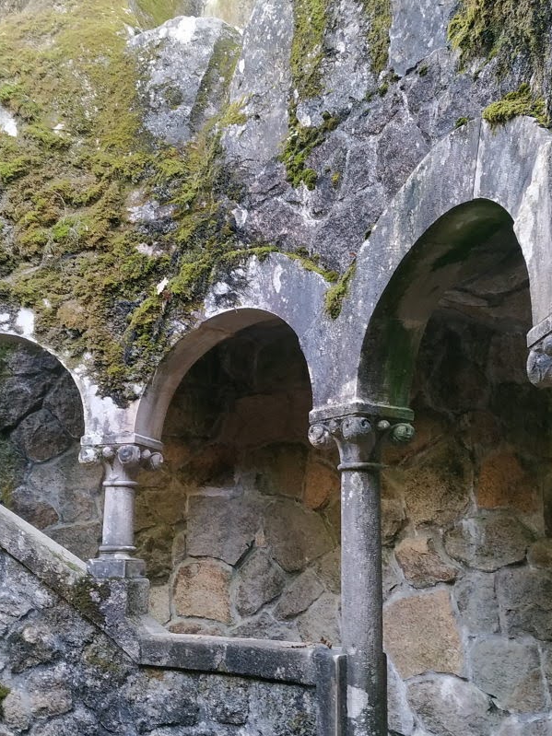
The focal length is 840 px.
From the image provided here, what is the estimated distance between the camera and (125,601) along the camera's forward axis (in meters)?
3.52

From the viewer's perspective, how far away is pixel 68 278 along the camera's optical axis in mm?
4110

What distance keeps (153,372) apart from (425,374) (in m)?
1.54

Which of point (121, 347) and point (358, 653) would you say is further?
point (121, 347)

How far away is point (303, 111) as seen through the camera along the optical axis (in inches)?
139

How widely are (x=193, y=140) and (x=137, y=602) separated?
2.31 m

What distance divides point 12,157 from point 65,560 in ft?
7.01

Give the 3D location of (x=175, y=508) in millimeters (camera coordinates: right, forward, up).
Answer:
(-618, 5118, -864)

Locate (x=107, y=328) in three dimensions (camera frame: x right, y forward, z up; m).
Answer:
(-0.80, 3.99, 0.19)

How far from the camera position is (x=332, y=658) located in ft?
9.46

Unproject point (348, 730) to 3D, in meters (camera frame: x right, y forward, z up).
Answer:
(0.25, 2.83, -1.25)

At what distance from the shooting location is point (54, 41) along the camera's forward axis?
495 centimetres

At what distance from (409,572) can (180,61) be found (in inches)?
118

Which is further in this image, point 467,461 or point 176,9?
point 176,9

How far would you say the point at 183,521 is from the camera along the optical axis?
5114 mm

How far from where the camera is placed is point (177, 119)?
441 centimetres

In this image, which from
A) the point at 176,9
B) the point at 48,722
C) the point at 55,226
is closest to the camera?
the point at 48,722

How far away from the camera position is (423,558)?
14.5ft

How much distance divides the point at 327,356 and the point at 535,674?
2044mm

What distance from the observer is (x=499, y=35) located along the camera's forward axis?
2.61 metres

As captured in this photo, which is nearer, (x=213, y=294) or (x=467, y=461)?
(x=213, y=294)

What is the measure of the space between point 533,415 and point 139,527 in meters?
2.36

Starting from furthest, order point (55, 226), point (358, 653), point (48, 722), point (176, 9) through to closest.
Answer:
point (176, 9) → point (55, 226) → point (48, 722) → point (358, 653)
